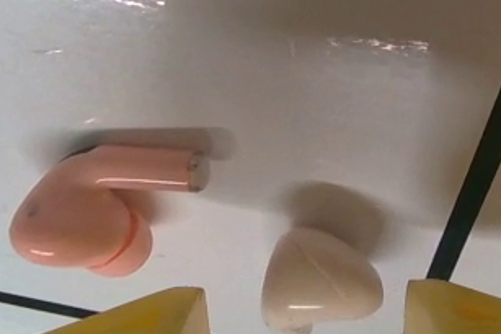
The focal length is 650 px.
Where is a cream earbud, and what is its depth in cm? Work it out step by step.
Position in the image: (320, 281)
Opposite edges: (261, 297), (366, 258)
Size in pixels = sqrt((366 - 261)^2 + (297 - 258)^2) = 112 px
Real size ≈ 1.8 cm
Depth = focal length * real size / size in pixels = 650 * 1.8 / 112 = 10.4 cm
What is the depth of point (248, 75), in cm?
9.0
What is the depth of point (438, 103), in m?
0.088
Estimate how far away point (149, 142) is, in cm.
10.0
